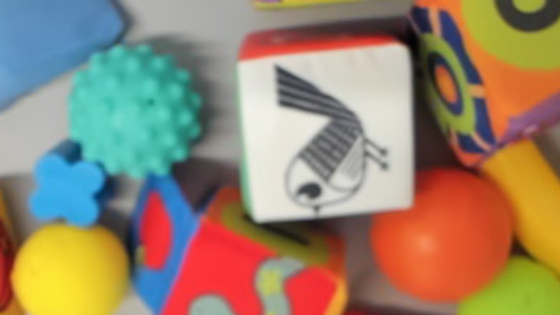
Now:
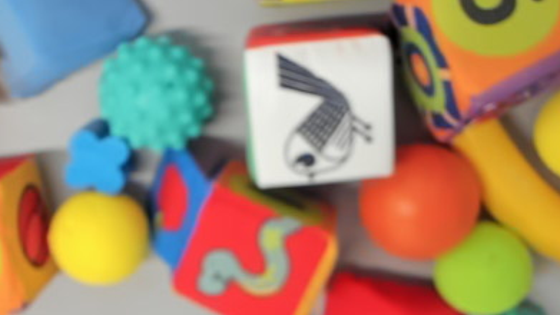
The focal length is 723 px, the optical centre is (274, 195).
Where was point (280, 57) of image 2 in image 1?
[279, 71]
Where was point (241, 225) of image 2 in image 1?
[234, 266]
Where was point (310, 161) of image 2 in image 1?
[315, 191]
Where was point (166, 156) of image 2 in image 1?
[149, 182]
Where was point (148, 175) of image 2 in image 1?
[128, 202]
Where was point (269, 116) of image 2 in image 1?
[267, 139]
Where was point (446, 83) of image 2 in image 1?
[477, 101]
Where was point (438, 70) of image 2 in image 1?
[469, 85]
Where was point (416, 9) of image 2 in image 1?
[441, 12]
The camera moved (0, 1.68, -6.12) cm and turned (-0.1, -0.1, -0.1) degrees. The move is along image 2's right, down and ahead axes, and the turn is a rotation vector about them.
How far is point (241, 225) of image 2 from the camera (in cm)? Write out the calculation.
Match in image 1: (234, 266)
Lens distortion: small
With the camera's turn undone = (234, 266) rotated by (0.1, 0.1, 0.1) degrees = (235, 265)
Parallax in y = 265 − 225 = 40 px
Pixels from centre = 265 − 195 = 70 px
Depth = (focal length × move down − pixels from centre × move ahead) ÷ parallax = (723 × 1.68 − 70 × (-6.12)) ÷ 40 = (1214.64 − (-428.4)) ÷ 40 = 1643.04 ÷ 40 = 41.1 cm
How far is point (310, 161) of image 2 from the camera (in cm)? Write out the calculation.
Match in image 1: (315, 191)
Lens distortion: small
With the camera's turn undone = (315, 191) rotated by (0.1, 0.1, 0.1) degrees = (316, 190)
Parallax in y = 190 − 161 = 29 px
Pixels from centre = 190 − 195 = -5 px
Depth = (focal length × move down − pixels from centre × move ahead) ÷ parallax = (723 × 1.68 − (-5) × (-6.12)) ÷ 29 = (1214.64 − 30.6) ÷ 29 = 1184.04 ÷ 29 = 40.8 cm
